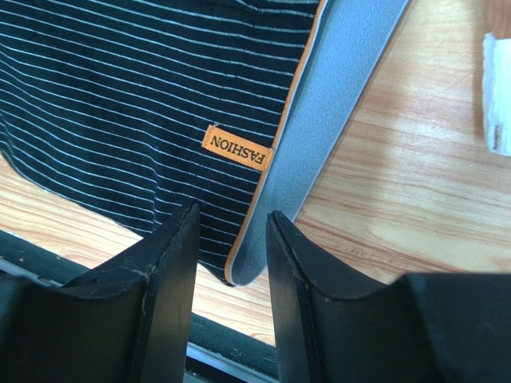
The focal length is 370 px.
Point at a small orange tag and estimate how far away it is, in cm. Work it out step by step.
Location: (223, 143)
Edge pixels: (205, 135), (269, 162)
Apparent size = sqrt((269 - 205)^2 + (162 - 135)^2) = 69 px
Physical size ≈ 2.9 cm
Distance = focal length * physical size / apparent size = 370 * 2.9 / 69 = 15.6 cm
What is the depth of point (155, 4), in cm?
14.6
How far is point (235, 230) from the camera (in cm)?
16.0
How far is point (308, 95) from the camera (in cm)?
13.2
